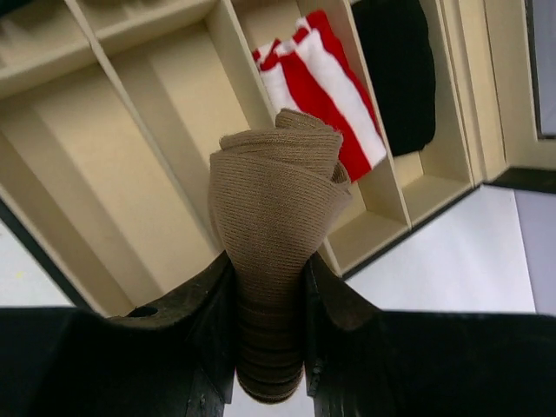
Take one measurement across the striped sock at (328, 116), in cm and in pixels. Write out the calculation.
Actual span: about 7.9 cm
Endpoints: (288, 39), (361, 177)
Span in the image = sqrt((361 - 288)^2 + (177 - 39)^2) = 156 px
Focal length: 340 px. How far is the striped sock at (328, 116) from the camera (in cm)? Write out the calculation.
Distance from the camera = focal length * actual span / span in the image = 340 * 7.9 / 156 = 17.2 cm
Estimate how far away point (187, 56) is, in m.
0.179
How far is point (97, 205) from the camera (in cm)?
18.2
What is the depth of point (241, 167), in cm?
10.6
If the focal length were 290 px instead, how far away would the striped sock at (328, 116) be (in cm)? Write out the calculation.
Distance from the camera = focal length * actual span / span in the image = 290 * 7.9 / 156 = 14.7 cm
